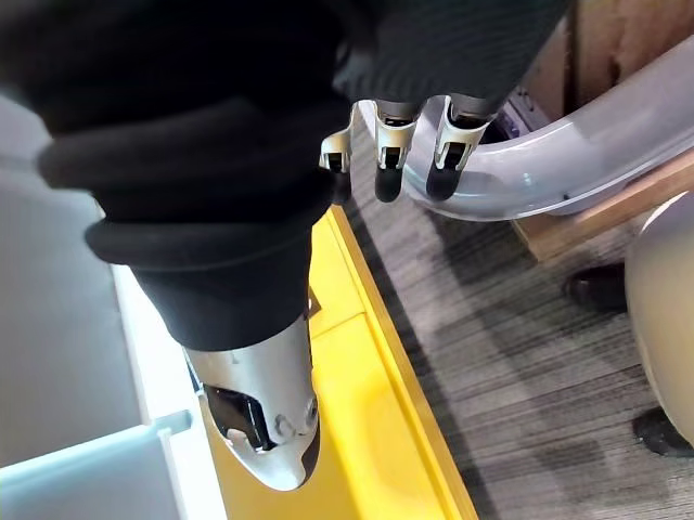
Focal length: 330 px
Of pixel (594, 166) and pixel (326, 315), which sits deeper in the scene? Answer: Pixel (326, 315).
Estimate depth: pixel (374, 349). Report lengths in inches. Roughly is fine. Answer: 18 inches.
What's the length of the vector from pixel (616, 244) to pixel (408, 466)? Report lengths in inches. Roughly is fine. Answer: 18 inches.
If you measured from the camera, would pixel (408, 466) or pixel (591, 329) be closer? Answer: Pixel (408, 466).
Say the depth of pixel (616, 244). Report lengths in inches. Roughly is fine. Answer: 20 inches.
